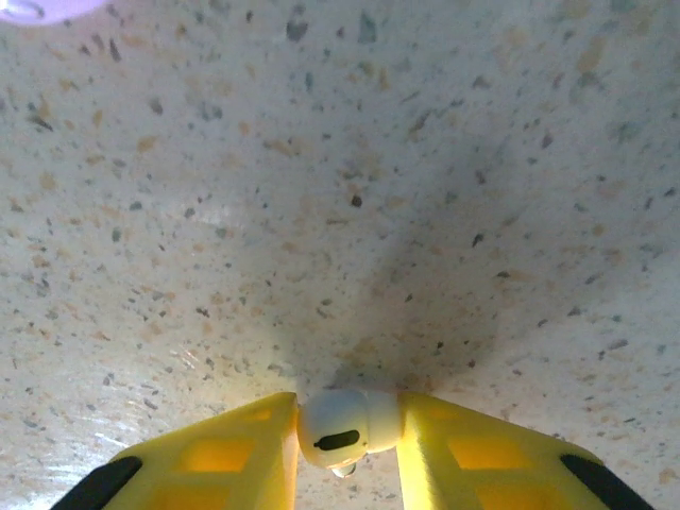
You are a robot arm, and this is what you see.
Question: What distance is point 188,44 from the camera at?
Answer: The camera's distance to point 188,44 comes out to 60 mm.

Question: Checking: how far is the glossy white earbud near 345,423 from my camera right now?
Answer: The glossy white earbud near 345,423 has a depth from the camera of 85 mm.

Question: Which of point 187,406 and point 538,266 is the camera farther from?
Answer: Of the two, point 187,406 and point 538,266, the farther is point 187,406.

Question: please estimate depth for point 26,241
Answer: From the lens, point 26,241 is about 81 mm away.

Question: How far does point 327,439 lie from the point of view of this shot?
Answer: From the look of it, point 327,439 is 85 mm from the camera.

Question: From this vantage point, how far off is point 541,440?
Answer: The depth of point 541,440 is 67 mm.

